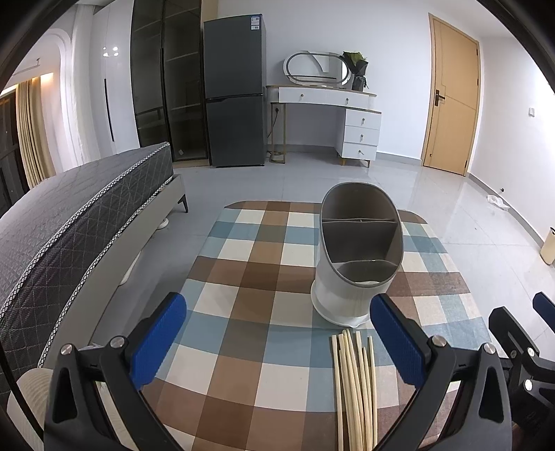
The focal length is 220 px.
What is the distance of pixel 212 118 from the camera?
1.60 meters

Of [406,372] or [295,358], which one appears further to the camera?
[295,358]

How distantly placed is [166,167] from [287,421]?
3.735 ft

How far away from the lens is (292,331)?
0.28 m

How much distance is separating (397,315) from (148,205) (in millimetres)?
972

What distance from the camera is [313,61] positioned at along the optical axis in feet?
5.45

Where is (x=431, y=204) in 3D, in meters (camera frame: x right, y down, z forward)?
(1.204, -0.177, 1.372)

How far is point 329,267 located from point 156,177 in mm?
969

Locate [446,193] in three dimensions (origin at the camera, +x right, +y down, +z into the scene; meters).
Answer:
(1.628, -0.331, 1.590)

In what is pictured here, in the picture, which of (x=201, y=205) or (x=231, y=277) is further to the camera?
(x=201, y=205)

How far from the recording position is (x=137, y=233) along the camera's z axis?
74.2 cm

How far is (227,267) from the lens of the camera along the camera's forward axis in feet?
1.29

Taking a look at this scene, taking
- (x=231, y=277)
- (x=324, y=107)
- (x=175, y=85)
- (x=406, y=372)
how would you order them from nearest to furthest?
(x=406, y=372)
(x=231, y=277)
(x=175, y=85)
(x=324, y=107)

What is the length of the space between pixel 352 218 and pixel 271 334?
0.20m

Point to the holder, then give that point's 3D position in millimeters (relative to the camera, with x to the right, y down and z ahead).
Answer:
(360, 253), at (112, 36, 274)

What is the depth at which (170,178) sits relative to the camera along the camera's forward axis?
104.7cm

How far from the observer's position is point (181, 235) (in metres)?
1.04

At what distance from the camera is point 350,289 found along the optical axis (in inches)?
9.16
